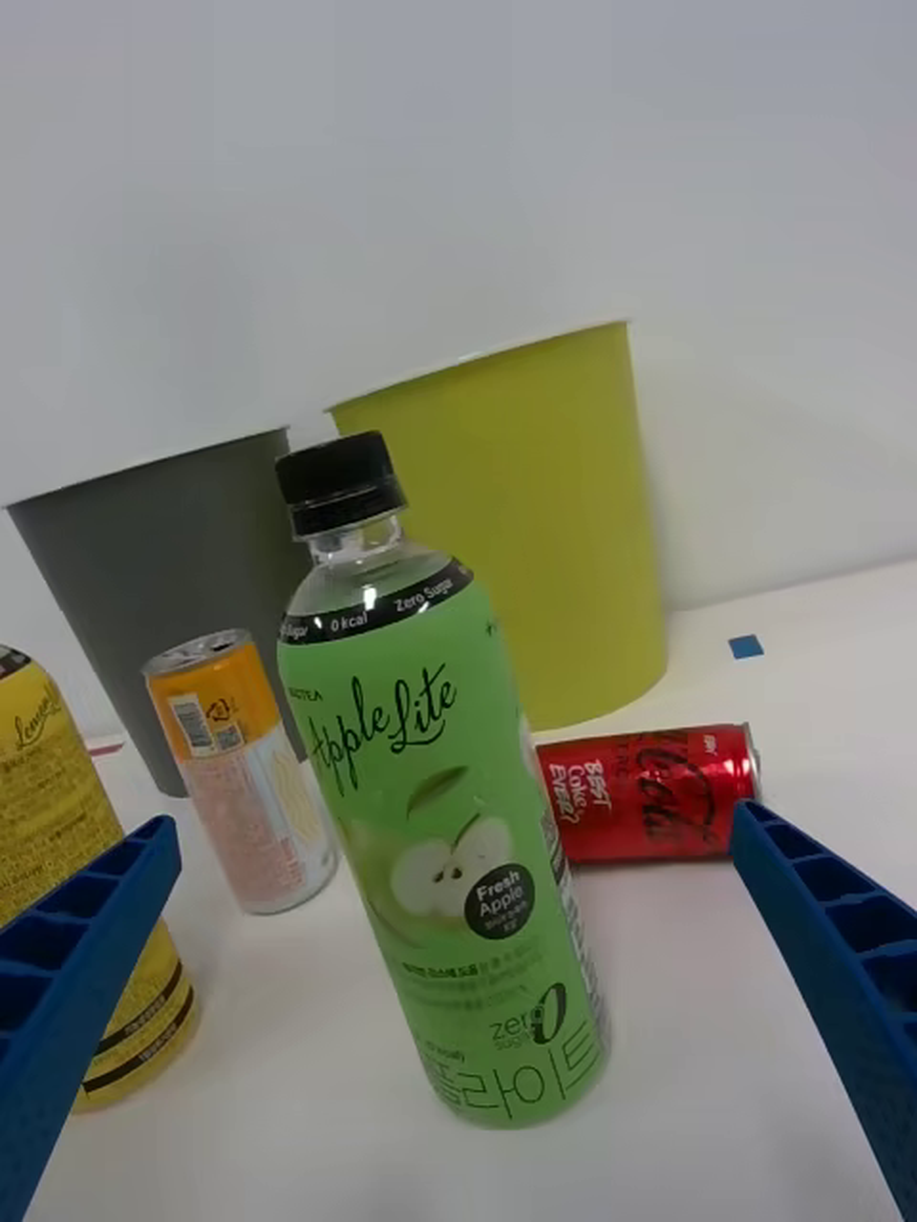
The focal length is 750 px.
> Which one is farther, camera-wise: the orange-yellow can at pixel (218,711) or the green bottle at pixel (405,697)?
The orange-yellow can.
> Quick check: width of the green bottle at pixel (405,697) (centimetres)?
5.6 centimetres.
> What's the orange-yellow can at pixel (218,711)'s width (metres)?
0.051 metres.
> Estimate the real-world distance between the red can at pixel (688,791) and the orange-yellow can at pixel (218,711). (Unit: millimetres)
206 millimetres.
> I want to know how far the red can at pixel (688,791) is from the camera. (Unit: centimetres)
30.0 centimetres.
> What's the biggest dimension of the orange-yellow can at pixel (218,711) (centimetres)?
13.9 centimetres.
